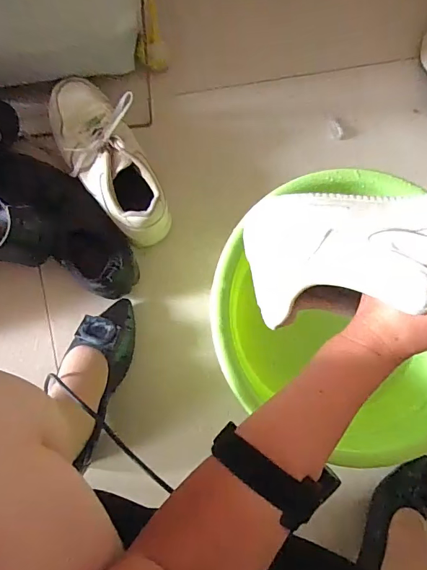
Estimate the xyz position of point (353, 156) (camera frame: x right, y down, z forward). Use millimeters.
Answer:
(234, -216, 688)

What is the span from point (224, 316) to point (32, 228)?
0.267 metres

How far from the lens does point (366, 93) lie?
29.40 inches

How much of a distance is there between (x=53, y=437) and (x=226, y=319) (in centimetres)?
27.5

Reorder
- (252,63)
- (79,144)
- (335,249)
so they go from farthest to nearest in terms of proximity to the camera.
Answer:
(252,63) > (79,144) > (335,249)

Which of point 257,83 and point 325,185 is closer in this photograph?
point 325,185

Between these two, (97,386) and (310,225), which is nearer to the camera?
(310,225)

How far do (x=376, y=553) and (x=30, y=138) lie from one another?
0.770 m

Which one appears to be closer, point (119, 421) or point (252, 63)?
point (119, 421)

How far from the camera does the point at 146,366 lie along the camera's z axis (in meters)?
0.601

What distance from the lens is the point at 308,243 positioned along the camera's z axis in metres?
0.298

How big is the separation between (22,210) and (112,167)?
0.130 m

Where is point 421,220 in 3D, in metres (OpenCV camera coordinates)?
(0.149, -0.046, 0.293)

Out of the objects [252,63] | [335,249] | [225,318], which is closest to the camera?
[335,249]

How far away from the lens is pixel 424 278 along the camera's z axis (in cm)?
26.4

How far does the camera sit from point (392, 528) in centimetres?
55.8

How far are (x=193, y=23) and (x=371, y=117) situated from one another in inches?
13.43

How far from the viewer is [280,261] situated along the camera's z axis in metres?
0.308

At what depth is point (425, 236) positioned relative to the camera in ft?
0.898

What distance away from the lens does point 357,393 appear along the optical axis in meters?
0.294

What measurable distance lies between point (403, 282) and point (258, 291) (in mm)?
107

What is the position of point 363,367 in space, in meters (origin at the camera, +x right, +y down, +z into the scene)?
(0.106, 0.058, 0.290)

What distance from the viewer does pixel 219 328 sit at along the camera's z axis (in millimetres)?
478
